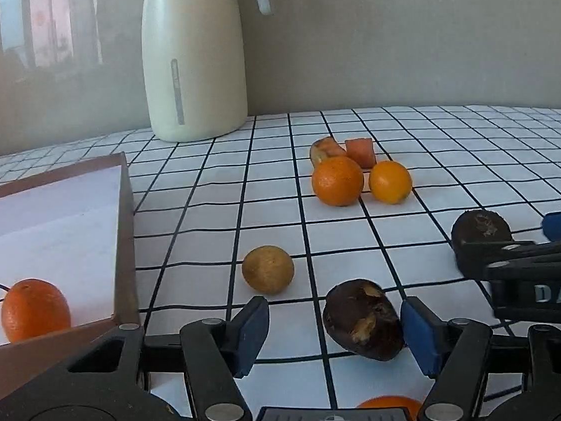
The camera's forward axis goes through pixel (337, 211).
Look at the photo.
What is the position of the cream thermos jug in inches, measured from the camera along the axes x right, y down, z forward?
(-6.4, -8.0, 15.0)
